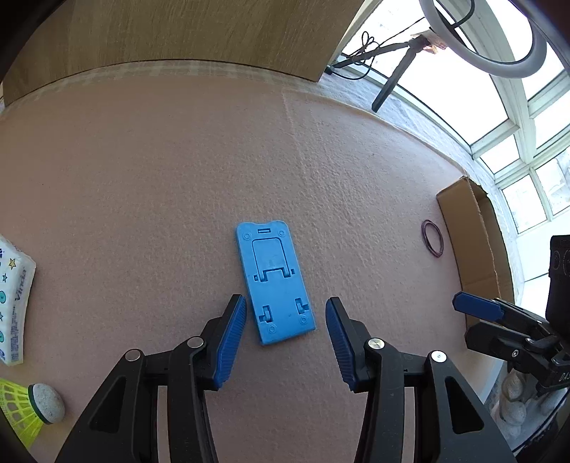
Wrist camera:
Input: Identify the small blue card and give its position relative to the camera as x, y, z in cm, using the axes x right, y down, z forward.
Output: (-0.4, 3.4, 12.8)
